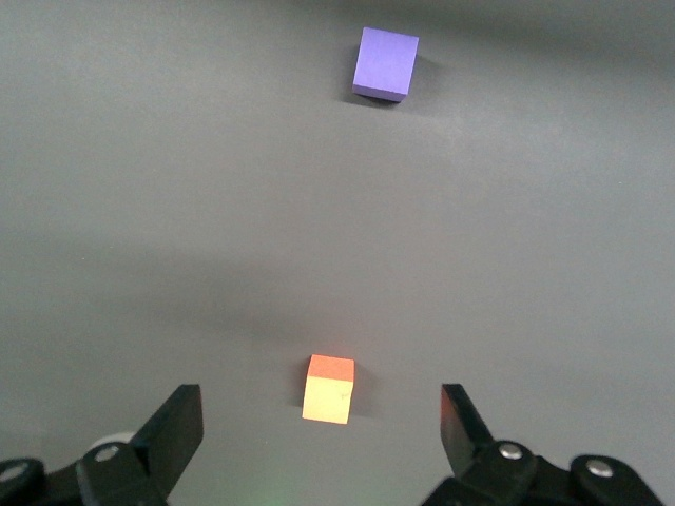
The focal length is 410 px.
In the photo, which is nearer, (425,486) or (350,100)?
(350,100)

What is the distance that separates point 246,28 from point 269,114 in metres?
0.10

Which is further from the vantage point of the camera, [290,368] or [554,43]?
[290,368]

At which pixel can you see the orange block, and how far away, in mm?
(329,388), 523 mm

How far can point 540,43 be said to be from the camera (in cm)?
48.5

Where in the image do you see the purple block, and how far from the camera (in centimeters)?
[385, 63], 44.3 centimeters

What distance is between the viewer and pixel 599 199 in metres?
0.52

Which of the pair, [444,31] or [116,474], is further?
[444,31]

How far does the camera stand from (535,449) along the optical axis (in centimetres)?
59.9

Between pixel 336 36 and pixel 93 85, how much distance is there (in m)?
0.31

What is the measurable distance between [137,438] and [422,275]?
466mm

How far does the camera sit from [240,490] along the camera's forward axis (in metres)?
0.63

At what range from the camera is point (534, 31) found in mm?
482

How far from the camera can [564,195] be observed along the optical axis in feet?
1.71

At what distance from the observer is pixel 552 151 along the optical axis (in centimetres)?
51.0

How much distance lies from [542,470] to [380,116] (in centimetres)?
46.4

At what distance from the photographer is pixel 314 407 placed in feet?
1.74

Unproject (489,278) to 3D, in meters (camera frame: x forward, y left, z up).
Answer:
(0.547, -0.201, -0.033)

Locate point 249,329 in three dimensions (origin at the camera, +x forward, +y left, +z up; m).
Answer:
(0.573, 0.127, -0.105)
